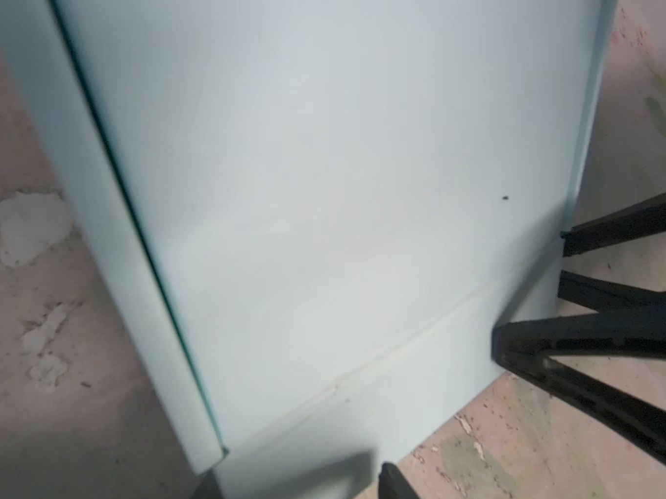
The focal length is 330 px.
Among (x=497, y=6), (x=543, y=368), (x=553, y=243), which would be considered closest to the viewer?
(x=497, y=6)

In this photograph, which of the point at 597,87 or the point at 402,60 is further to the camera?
the point at 597,87

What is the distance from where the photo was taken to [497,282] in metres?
0.123

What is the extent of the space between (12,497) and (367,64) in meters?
0.127

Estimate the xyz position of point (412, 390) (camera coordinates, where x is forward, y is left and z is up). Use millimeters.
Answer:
(103, -25, -42)

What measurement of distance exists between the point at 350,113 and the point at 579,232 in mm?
122

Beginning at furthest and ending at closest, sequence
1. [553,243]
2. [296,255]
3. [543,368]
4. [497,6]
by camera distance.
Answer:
[553,243]
[543,368]
[497,6]
[296,255]

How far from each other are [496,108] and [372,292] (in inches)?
2.43

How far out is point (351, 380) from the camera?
0.085 meters

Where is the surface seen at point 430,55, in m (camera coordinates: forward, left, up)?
(0.083, -0.021, 0.041)

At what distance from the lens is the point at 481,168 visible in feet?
0.341

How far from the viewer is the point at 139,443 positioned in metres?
0.084

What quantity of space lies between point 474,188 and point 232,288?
7.7 cm

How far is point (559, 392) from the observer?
0.115 metres

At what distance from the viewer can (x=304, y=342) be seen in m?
0.074

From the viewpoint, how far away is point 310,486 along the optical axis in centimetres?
8.4

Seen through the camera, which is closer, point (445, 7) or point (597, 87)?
point (445, 7)

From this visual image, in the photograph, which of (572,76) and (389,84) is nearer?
(389,84)

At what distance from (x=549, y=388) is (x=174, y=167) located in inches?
5.19

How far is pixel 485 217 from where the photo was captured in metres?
0.110

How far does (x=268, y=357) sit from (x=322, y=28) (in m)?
0.061

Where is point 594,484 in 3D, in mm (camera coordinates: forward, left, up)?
(175, -136, -115)

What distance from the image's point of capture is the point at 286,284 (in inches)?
2.69
